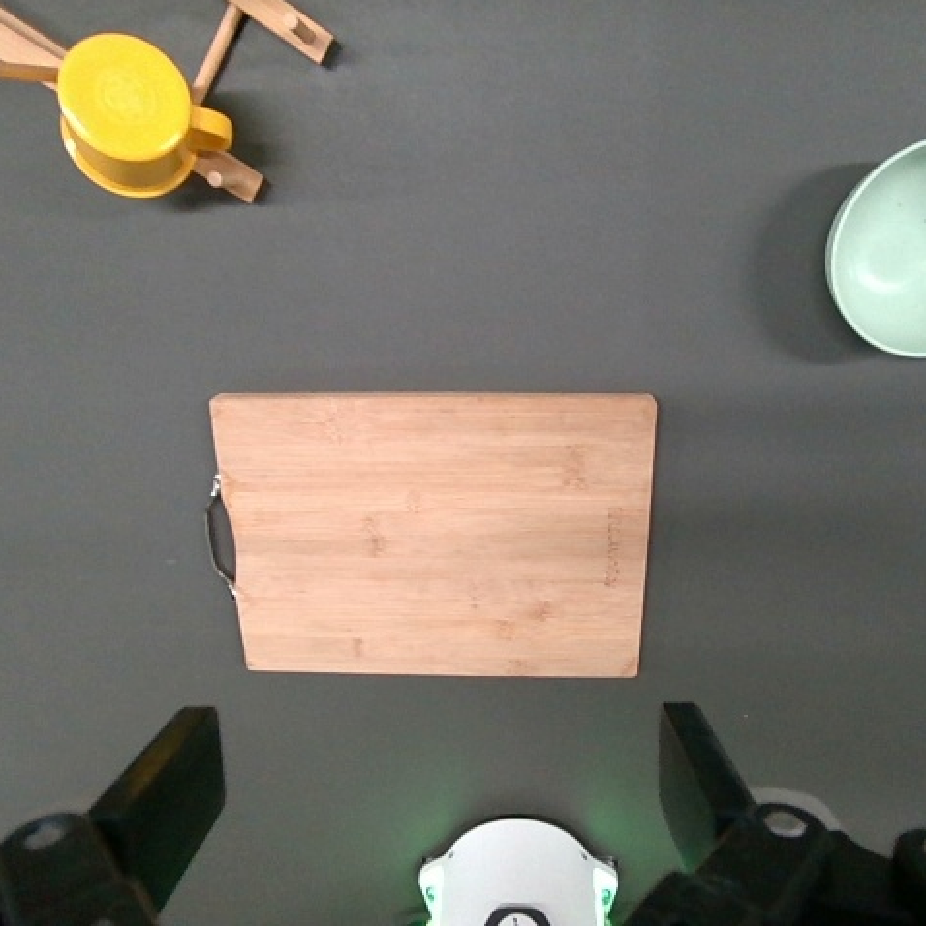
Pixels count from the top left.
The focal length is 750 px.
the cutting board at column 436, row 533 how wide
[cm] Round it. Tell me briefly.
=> Roughly 33 cm.
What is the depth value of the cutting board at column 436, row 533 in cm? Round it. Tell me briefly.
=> Close to 59 cm.
